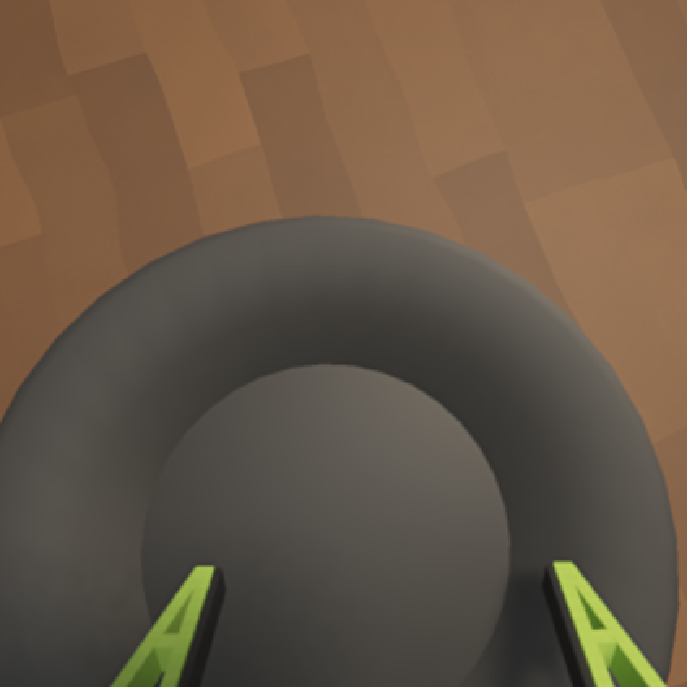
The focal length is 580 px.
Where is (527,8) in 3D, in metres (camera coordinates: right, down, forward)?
(0.056, -0.102, 0.178)

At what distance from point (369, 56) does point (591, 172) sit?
75 millimetres

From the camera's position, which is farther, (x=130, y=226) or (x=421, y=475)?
(x=130, y=226)

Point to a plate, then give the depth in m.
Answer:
[333,523], 0.146 m

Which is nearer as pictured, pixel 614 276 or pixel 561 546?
pixel 561 546

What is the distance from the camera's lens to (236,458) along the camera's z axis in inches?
5.92

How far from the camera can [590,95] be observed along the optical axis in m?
0.17

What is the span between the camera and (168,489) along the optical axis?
150mm

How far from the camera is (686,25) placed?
17.5 cm

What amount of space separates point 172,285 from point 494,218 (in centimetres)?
9.0

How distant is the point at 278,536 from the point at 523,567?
62 millimetres

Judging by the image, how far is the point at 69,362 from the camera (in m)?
0.14

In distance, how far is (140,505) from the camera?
148mm

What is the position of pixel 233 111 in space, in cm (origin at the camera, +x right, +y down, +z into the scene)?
(-3.2, -6.8, 17.5)

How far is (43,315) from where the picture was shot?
0.540 ft

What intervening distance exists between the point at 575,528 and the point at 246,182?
129mm

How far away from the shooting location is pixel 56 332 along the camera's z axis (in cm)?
16.3
